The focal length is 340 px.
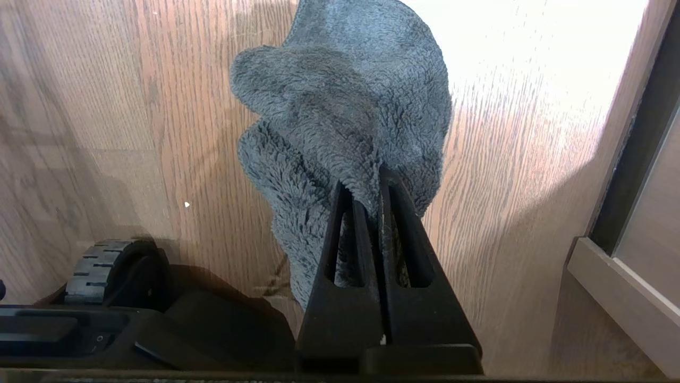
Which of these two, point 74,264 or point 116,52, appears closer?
point 116,52

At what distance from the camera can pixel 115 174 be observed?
502mm

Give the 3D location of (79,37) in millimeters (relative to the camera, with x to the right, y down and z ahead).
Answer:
(-327, -200, 426)

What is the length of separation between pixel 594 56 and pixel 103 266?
2.225ft

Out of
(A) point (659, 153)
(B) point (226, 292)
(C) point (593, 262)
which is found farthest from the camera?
(B) point (226, 292)

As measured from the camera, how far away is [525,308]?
0.575 metres

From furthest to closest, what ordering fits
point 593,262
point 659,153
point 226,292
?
1. point 226,292
2. point 593,262
3. point 659,153

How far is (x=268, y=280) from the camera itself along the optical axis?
0.570 metres

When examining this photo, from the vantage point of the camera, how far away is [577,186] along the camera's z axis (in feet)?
1.590

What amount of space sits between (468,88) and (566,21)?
0.433ft

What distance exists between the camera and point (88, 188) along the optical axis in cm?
51.3

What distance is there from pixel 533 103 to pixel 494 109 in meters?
0.050

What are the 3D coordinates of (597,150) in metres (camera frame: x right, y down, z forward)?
(0.350, -0.063, 0.464)

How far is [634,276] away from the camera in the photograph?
17.01 inches

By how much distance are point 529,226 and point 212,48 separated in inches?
19.97

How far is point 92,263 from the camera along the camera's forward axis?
17.77 inches

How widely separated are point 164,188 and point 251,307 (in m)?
0.243

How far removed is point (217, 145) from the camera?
479mm

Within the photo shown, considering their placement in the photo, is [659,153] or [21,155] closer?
[659,153]

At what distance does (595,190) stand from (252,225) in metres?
0.504

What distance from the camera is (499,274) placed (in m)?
0.552

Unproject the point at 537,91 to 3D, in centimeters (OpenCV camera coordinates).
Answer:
(25.4, -13.6, 44.0)
